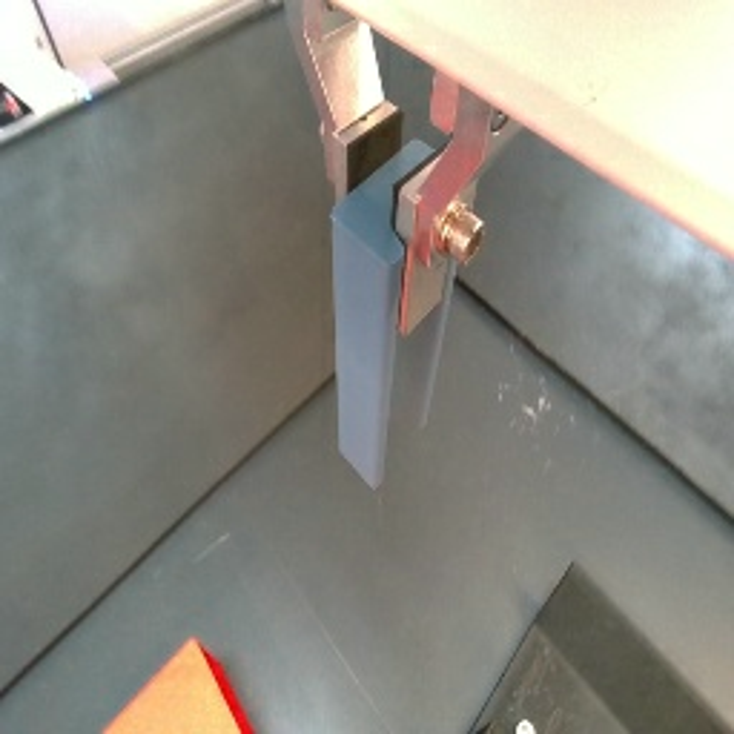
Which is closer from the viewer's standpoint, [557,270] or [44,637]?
[44,637]

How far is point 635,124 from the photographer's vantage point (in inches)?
2.35

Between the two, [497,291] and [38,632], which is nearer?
[38,632]

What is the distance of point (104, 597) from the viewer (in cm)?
30.7

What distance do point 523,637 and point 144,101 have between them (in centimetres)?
36.9

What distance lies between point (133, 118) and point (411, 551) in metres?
0.294

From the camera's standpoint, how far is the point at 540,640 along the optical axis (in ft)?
0.938

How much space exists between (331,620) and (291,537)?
53 millimetres

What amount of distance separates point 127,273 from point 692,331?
1.335 feet

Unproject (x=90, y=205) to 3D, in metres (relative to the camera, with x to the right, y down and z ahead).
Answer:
(-0.174, -0.081, 0.289)

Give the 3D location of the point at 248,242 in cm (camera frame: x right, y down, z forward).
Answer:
(-8.4, -7.3, 34.2)

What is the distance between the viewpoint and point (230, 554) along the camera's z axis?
1.053 ft

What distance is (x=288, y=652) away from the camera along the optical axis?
0.291 meters

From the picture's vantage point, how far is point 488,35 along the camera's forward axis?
0.071 m

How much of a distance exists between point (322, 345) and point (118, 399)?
6.11 inches

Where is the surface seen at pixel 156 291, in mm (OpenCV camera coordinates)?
(-141, -41, 311)

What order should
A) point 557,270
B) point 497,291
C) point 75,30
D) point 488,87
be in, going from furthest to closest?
point 75,30, point 497,291, point 557,270, point 488,87

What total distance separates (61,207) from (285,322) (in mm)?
159

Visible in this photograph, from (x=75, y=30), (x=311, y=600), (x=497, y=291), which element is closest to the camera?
(x=311, y=600)

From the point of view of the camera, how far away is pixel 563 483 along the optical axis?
1.122ft

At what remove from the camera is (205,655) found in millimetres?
252

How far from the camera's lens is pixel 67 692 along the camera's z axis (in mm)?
282

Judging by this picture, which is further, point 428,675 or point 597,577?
point 597,577
